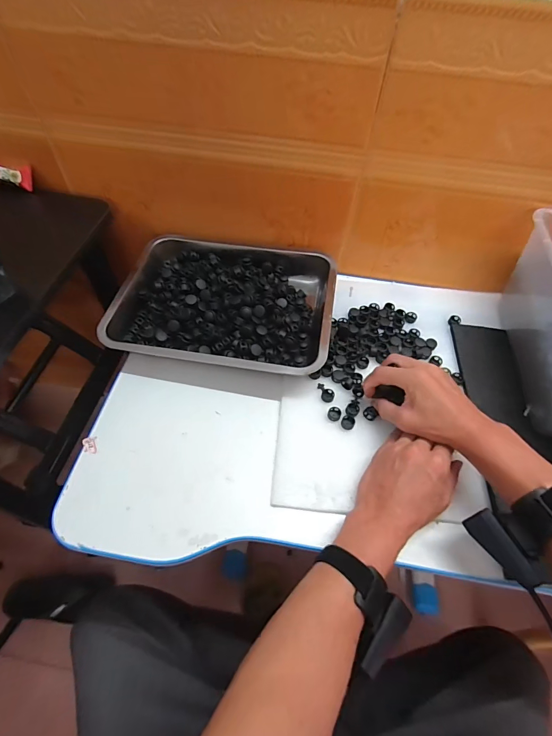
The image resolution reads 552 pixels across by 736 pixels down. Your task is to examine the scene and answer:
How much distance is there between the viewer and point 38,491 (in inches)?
20.60

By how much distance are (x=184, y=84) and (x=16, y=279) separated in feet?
1.042

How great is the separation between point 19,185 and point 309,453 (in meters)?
0.598

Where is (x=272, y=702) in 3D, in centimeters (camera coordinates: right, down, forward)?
(-0.2, 21.6, 23.2)

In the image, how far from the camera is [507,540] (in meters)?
0.334

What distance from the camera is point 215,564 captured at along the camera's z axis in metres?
0.965

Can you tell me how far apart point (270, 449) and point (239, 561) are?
24.53 inches

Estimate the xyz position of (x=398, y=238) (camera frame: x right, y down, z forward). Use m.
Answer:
(0.192, -0.204, 0.565)

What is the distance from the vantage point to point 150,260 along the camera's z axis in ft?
1.899

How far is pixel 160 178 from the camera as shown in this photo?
562mm

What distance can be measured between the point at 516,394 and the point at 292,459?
318 millimetres

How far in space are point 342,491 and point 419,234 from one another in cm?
40.1

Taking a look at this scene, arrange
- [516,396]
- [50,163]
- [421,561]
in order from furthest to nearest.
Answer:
[50,163] > [516,396] > [421,561]

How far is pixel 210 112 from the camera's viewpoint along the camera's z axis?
0.471 m

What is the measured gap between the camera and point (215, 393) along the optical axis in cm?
49.3

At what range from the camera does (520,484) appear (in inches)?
13.03

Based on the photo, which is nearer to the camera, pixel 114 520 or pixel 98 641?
pixel 114 520

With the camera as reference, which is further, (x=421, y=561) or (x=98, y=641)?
(x=98, y=641)

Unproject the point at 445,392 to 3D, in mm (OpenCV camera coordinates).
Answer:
(186, 27, 393)

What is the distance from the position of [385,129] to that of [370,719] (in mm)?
892

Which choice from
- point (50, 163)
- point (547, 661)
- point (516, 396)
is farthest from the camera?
point (547, 661)

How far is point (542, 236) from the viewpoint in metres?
0.463

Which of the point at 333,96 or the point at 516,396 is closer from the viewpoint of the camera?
the point at 333,96
